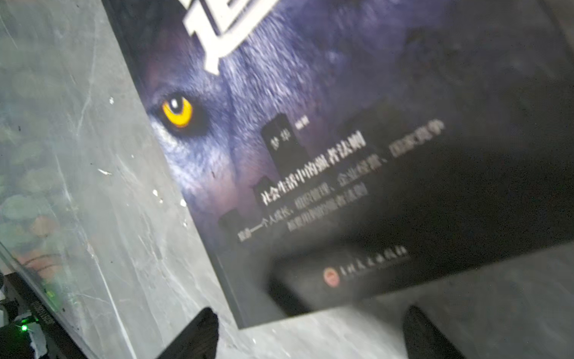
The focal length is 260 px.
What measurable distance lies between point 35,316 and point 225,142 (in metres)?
0.346

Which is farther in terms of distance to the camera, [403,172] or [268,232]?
[268,232]

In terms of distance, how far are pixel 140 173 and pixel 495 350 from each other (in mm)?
201

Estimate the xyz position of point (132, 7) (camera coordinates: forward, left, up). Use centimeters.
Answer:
(13.2, 7.6, 8.0)

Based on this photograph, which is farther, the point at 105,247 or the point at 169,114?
the point at 105,247

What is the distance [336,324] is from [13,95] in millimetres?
371

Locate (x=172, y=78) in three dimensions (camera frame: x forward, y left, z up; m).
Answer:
(0.124, 0.053, 0.045)

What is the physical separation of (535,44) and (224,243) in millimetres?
124

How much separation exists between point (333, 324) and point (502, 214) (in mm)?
80

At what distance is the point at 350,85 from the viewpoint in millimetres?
79

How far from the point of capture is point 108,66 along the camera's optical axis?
183mm

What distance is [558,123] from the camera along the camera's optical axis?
0.181 feet

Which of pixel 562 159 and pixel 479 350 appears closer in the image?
pixel 562 159

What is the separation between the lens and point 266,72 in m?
0.095

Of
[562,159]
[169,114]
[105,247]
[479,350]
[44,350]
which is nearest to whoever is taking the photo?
[562,159]

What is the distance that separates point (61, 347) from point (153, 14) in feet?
1.032

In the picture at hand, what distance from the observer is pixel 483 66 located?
6.1 cm

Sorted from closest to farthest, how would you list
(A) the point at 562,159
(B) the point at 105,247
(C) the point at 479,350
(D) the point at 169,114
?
1. (A) the point at 562,159
2. (C) the point at 479,350
3. (D) the point at 169,114
4. (B) the point at 105,247

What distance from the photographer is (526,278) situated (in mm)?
74

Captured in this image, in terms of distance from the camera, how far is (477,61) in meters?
0.062

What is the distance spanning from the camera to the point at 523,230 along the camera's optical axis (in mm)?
62

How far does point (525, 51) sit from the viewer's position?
0.185 feet

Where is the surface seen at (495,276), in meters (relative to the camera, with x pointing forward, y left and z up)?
(0.079, -0.068, -0.030)
